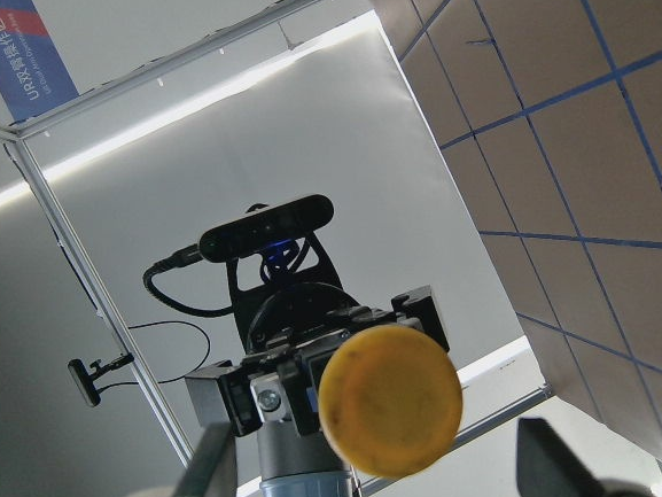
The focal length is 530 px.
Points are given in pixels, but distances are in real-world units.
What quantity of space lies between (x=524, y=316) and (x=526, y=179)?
19.01 inches

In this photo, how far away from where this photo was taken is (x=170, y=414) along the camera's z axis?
1.404 metres

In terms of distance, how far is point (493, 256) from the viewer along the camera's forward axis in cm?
136.8

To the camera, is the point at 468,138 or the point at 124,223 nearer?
the point at 468,138

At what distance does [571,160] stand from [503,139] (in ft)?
0.653

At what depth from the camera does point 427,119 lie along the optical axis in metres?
1.343

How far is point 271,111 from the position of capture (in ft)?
8.092

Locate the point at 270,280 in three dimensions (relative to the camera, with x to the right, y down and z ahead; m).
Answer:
(-0.039, 0.021, 0.342)

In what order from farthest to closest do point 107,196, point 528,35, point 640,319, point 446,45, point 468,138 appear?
point 107,196 > point 468,138 > point 446,45 > point 640,319 > point 528,35

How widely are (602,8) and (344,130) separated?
1.915 metres

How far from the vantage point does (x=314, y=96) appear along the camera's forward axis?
8.125ft

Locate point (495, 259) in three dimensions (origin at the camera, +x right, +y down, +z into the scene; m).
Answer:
(0.421, 0.029, 1.368)

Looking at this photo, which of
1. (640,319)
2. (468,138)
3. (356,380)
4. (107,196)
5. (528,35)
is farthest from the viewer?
(107,196)

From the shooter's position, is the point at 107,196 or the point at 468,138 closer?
the point at 468,138

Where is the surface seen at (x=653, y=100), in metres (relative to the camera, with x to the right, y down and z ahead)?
(0.373, -0.172, 0.613)

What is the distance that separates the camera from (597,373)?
43.65 inches

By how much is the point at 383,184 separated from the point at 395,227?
21.5 centimetres

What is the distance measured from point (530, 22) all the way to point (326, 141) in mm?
1770

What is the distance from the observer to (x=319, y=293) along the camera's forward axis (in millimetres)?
314

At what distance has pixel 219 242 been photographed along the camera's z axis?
330mm

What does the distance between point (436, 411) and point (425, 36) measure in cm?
110.0

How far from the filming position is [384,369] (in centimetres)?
15.1

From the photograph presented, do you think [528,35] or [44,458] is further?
[44,458]
